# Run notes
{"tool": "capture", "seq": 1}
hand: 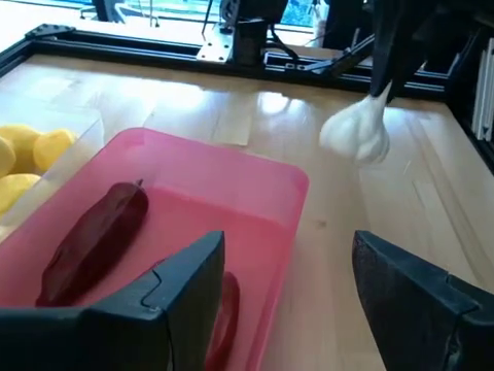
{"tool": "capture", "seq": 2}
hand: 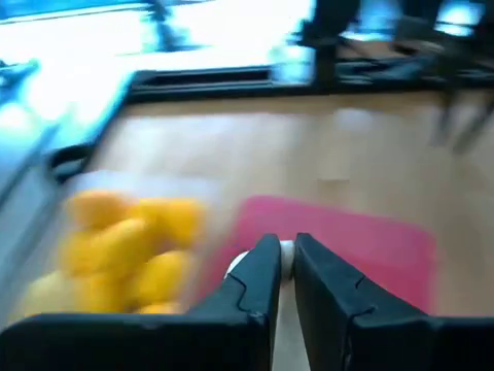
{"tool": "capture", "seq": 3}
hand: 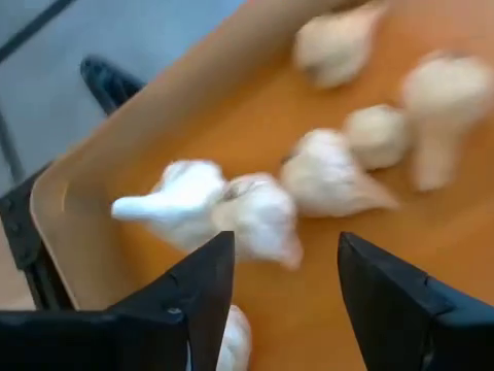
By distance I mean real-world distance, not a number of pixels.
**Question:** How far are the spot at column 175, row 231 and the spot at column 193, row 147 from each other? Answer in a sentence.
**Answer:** The spot at column 175, row 231 and the spot at column 193, row 147 are 6.5 cm apart.

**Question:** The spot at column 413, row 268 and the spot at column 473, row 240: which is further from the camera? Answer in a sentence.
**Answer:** Between the spot at column 413, row 268 and the spot at column 473, row 240, the object deeper in the scene is the spot at column 473, row 240.

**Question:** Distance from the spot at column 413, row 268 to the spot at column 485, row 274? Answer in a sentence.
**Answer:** Measured in 3D, the distance from the spot at column 485, row 274 to the spot at column 413, row 268 is 13.3 cm.

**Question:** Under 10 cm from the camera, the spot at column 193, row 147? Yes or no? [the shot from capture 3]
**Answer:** No.

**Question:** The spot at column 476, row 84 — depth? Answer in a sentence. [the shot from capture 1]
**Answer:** The camera is separated from the spot at column 476, row 84 by 50.0 cm.

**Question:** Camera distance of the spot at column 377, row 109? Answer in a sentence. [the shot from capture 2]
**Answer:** From where the picture was taken, the spot at column 377, row 109 is about 49.9 cm away.

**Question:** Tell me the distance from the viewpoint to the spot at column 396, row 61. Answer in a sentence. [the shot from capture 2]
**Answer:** The distance between the lens and the spot at column 396, row 61 is 52.4 cm.

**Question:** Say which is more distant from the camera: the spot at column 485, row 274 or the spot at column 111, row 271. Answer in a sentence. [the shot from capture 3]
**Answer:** Seen from the camera, of the spot at column 485, row 274 and the spot at column 111, row 271 the further one is the spot at column 111, row 271.

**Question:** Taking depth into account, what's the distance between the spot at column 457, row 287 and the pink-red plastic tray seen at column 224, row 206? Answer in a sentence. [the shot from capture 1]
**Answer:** The distance from the spot at column 457, row 287 to the pink-red plastic tray seen at column 224, row 206 is 29.0 cm.

